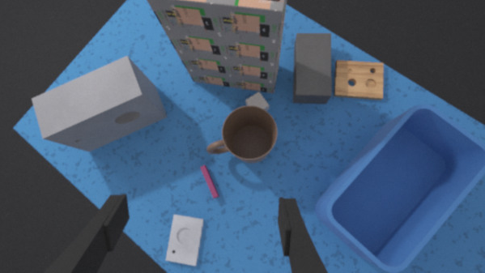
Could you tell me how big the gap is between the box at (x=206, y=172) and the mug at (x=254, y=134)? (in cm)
3
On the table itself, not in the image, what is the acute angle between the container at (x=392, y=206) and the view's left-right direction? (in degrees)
47
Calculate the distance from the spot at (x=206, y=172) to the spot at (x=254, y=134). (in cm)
10
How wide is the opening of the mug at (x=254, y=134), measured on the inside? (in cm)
8
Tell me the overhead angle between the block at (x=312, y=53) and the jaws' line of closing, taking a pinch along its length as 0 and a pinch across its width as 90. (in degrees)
87
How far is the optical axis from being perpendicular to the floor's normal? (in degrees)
78
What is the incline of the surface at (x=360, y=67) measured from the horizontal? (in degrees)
0
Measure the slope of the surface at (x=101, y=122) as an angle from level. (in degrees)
90
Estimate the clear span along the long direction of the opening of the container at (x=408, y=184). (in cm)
20
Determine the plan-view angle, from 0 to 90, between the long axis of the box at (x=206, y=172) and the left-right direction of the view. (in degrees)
65
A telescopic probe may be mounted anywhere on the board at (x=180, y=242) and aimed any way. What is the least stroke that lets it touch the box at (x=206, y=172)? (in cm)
4
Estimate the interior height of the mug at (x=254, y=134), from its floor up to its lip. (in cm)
9
